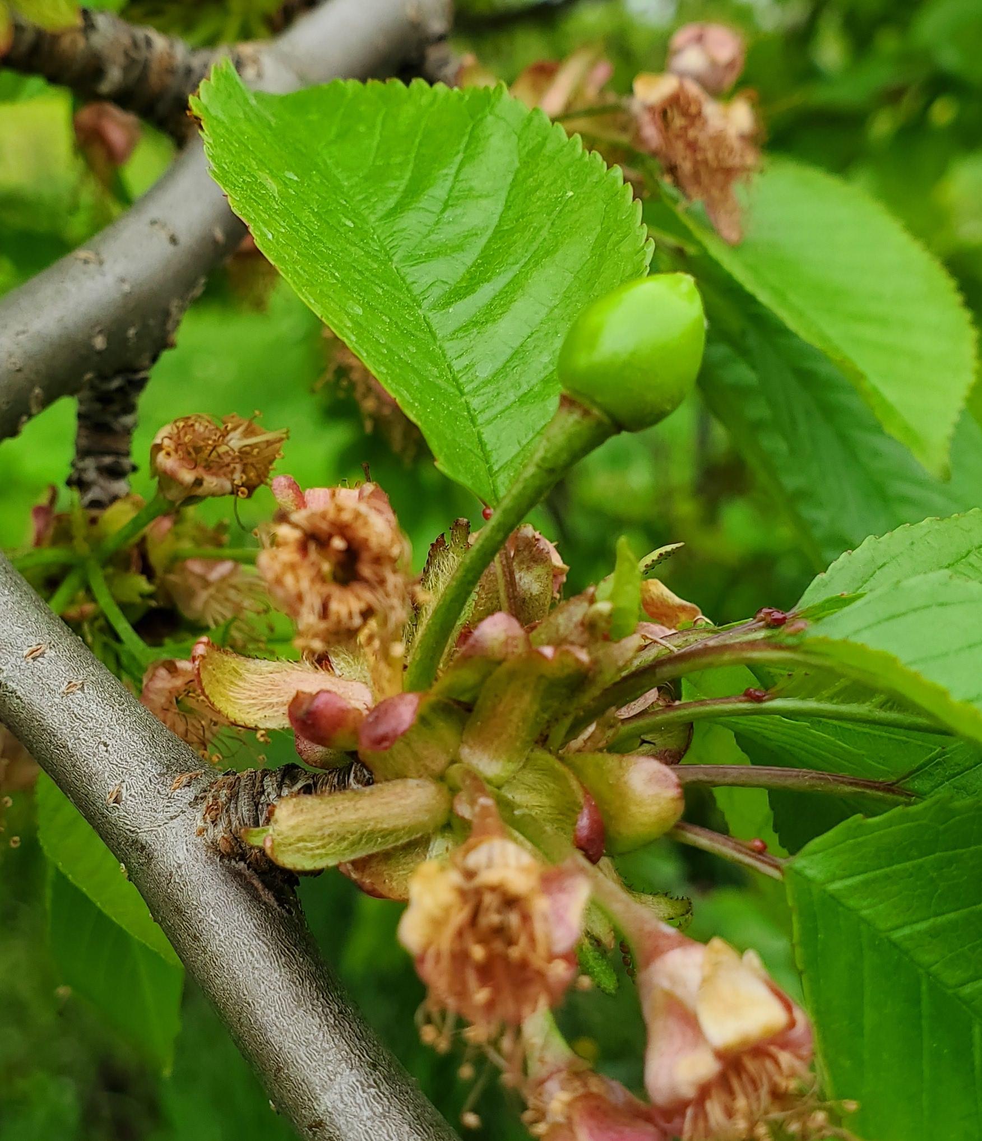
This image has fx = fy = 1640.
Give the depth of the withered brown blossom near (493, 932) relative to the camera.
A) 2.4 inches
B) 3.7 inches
B
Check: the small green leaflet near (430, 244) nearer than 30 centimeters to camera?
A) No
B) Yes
B
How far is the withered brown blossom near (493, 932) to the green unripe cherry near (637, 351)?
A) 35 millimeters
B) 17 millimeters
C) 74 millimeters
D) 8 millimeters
A
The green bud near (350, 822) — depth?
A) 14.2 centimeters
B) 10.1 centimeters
B
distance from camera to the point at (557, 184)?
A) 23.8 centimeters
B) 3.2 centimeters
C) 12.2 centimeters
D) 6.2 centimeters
C
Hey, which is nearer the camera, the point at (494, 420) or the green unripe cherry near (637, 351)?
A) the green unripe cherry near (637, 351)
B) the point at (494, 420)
A
